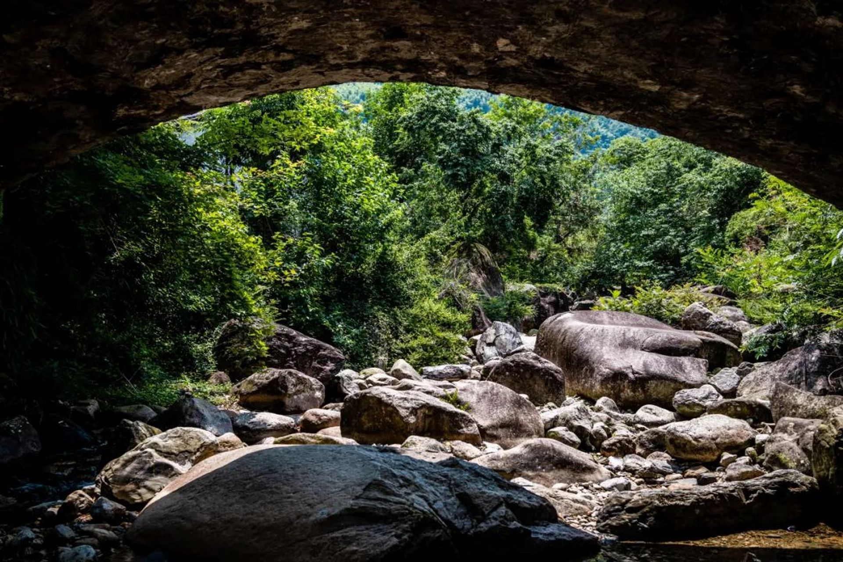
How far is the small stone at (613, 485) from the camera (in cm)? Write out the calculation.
Edge pixels: (598, 484), (632, 484)
Actual size ≈ 36.8 cm
Size in the image = 632 - 598 = 34 px
Focal length ≈ 570 px
Depth = focal length · actual size / size in the image = 570 · 36.8 / 34 = 616.9 cm
